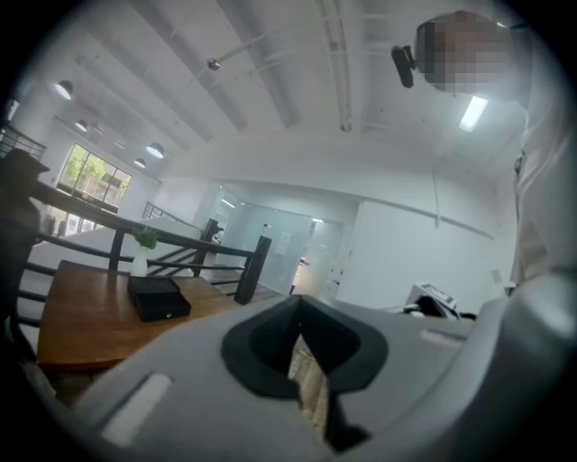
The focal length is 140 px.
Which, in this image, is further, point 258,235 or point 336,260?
point 258,235

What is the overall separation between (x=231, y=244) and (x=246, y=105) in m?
4.233

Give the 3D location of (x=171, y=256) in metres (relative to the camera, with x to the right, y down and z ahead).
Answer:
(-2.171, 0.487, 1.883)

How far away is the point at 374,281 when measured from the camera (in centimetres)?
148.1

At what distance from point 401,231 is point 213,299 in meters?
2.082

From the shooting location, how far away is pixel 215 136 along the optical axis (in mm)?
3423

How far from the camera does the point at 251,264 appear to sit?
181.7 centimetres

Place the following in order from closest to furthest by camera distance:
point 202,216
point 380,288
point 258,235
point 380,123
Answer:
point 380,288
point 380,123
point 202,216
point 258,235

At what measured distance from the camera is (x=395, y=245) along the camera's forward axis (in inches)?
58.60

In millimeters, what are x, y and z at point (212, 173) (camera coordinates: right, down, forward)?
(-1995, -1325, 2839)

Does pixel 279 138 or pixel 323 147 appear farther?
pixel 279 138

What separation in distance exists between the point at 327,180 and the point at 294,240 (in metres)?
2.496

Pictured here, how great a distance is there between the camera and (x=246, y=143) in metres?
2.771

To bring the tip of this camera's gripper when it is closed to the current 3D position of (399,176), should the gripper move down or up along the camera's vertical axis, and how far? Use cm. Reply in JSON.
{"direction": "up", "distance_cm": 81.4}

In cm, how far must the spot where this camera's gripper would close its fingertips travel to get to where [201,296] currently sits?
94.4

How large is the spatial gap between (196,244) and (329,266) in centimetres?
342.7

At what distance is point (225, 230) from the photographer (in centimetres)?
438.6

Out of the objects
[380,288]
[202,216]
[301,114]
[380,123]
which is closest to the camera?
[380,288]

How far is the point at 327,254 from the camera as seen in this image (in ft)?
12.666

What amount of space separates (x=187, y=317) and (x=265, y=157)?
2657mm

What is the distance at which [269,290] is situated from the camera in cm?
373.3

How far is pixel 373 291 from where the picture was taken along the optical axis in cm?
146.3

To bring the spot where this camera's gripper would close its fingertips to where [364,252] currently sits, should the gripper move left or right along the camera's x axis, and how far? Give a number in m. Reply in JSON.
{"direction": "right", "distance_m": 0.853}

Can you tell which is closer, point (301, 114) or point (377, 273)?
point (377, 273)

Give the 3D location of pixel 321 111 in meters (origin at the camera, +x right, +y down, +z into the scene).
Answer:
(0.473, -2.177, 2.041)

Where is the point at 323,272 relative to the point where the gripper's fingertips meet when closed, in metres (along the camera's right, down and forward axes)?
(0.779, 1.182, 3.659)

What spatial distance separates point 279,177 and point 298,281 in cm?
300.3
